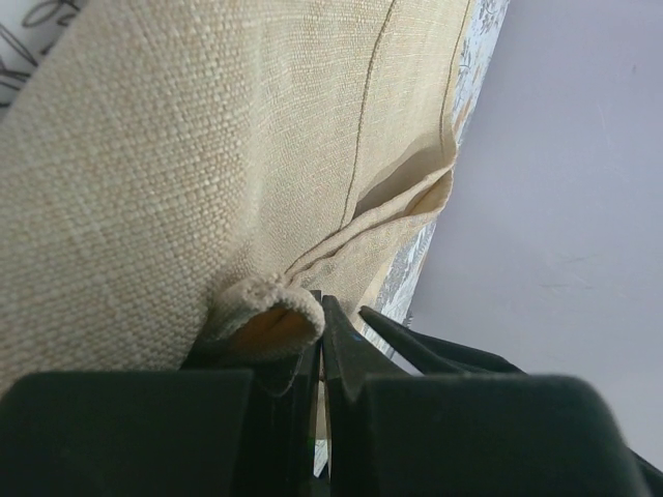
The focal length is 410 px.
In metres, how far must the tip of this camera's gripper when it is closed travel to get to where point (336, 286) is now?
0.037

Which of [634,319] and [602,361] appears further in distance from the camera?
[602,361]

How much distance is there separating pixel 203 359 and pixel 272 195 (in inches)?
2.04

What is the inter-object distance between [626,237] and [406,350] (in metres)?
0.522

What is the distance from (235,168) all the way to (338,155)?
0.261 ft

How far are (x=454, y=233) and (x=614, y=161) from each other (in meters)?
0.223

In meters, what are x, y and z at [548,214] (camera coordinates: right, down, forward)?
(0.312, -0.052, 0.558)

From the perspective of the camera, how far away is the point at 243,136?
0.266 feet

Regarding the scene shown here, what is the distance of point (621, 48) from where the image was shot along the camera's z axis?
45.4cm

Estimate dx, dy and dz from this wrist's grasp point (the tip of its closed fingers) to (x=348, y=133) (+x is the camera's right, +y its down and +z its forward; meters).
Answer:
(0.011, -0.064, 0.006)

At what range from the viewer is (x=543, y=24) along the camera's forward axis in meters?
0.475

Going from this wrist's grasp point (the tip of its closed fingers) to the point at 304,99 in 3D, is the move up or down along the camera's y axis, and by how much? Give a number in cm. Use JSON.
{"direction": "up", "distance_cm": 6.2}

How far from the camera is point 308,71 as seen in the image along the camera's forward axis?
0.114 m

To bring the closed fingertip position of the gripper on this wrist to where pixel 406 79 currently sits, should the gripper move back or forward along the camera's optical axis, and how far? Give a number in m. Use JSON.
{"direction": "forward", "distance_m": 0.049}

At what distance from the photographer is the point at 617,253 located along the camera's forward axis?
539 mm

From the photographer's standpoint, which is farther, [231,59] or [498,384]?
[231,59]

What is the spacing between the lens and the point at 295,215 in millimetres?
140

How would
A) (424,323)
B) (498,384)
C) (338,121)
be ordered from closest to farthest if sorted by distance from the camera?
(498,384)
(338,121)
(424,323)

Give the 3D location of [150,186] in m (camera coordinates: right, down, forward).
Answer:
(-0.028, -0.011, 0.066)

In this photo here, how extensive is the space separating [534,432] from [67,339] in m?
0.063

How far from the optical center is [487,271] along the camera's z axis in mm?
633

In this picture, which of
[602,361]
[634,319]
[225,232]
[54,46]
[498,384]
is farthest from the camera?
[602,361]

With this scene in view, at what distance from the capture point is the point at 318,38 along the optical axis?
0.112 m

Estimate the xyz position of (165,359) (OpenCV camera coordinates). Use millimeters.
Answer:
(-31, 21, 78)

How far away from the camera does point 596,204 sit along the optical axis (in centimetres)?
52.7

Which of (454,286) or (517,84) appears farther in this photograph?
(454,286)

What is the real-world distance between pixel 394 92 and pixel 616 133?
0.445m
